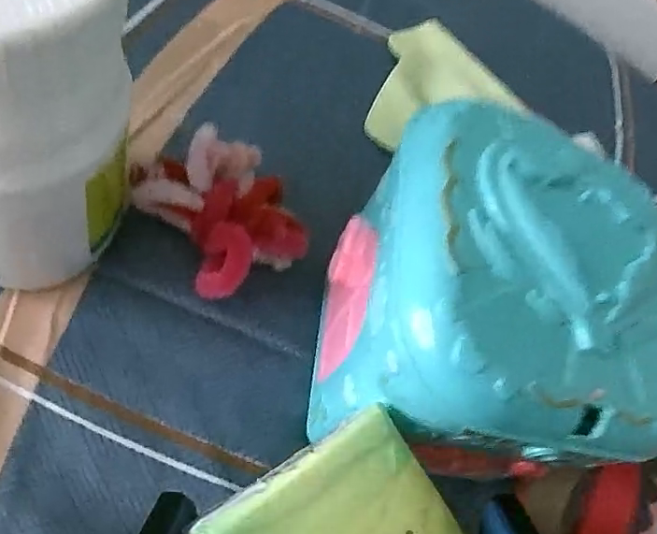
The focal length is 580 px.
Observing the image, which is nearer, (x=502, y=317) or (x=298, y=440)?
(x=502, y=317)

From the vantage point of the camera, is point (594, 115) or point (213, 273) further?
point (594, 115)

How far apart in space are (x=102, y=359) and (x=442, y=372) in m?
0.10

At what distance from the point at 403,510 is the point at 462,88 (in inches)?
8.11

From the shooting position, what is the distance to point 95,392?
0.15 m

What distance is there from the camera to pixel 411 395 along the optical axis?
104 millimetres

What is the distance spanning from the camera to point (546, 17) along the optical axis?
0.34 m

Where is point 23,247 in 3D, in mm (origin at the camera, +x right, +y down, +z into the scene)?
(-79, -8, 135)

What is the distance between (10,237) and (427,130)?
0.338 feet

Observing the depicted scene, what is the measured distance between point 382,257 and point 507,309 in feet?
0.10

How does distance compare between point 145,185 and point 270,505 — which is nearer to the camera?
point 270,505

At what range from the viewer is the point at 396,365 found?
104 mm

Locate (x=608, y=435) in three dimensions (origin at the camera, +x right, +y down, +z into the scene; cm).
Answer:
(5.7, 3.2, 10.2)

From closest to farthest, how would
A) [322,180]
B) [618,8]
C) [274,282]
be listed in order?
[274,282]
[322,180]
[618,8]

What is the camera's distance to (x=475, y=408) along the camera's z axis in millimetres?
96

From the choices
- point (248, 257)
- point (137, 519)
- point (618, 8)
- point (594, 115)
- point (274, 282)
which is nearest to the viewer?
point (137, 519)

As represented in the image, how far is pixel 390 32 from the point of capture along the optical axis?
268mm

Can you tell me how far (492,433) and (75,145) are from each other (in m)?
0.10

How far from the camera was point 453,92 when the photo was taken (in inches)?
9.92

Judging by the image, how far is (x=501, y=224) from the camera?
11.0 centimetres

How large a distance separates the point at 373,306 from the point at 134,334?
0.266 ft

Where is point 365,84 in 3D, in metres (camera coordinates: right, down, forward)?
(0.016, -0.080, 0.242)

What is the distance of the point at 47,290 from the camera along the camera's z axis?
16.1 cm
